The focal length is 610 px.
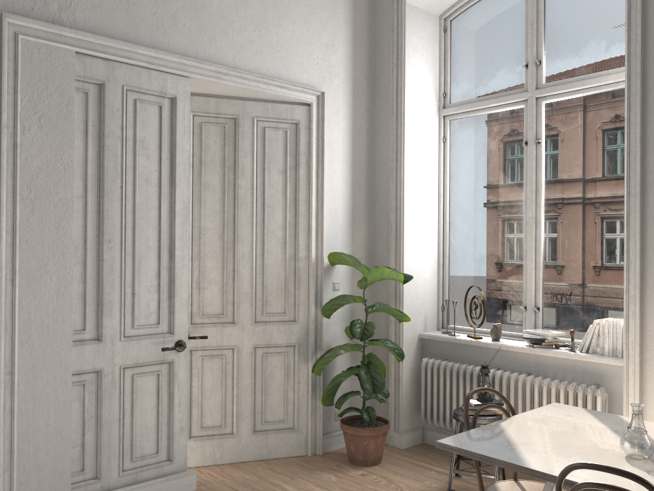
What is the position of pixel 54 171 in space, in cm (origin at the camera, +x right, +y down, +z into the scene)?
(-159, -43, 357)

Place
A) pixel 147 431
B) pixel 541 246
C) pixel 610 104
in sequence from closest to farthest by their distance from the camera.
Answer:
pixel 147 431 → pixel 610 104 → pixel 541 246

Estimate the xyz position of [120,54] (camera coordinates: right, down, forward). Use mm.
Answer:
(-1296, -1198, 3841)

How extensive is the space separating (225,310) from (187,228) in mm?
817

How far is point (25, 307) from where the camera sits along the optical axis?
3465 millimetres

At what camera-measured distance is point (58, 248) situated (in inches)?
141

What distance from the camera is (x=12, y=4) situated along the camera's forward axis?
3423 mm

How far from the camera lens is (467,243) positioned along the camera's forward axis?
5251 millimetres

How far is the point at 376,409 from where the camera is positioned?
5.32 meters

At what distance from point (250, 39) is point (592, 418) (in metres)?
3.38

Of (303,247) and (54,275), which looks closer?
(54,275)

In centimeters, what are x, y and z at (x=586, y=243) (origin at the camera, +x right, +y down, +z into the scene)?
(190, -2, 448)

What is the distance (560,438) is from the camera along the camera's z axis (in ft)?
9.23

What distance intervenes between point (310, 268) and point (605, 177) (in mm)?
2284

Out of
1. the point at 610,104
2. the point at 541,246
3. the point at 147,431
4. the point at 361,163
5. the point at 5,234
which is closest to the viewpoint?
the point at 5,234

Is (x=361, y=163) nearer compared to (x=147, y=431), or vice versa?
(x=147, y=431)

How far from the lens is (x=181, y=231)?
163 inches

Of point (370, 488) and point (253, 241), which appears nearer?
point (370, 488)

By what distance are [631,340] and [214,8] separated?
11.6ft

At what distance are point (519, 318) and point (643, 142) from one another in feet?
5.63

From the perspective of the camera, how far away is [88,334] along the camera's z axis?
12.3 feet

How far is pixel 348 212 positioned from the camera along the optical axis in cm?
519

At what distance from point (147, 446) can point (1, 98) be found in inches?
90.6
